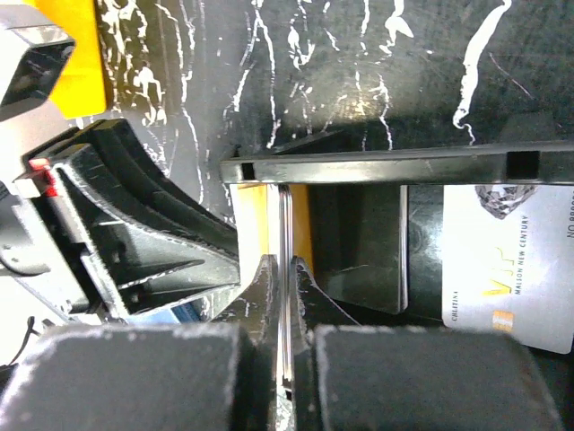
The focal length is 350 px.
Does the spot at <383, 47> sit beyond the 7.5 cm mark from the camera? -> Yes
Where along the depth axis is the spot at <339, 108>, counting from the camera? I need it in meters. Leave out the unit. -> 0.189
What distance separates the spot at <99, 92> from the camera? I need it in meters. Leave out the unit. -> 0.293
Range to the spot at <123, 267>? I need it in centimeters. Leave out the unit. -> 19.7
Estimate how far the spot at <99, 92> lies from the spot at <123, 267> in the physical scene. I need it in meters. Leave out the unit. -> 0.177
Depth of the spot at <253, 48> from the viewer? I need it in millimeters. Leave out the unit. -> 205
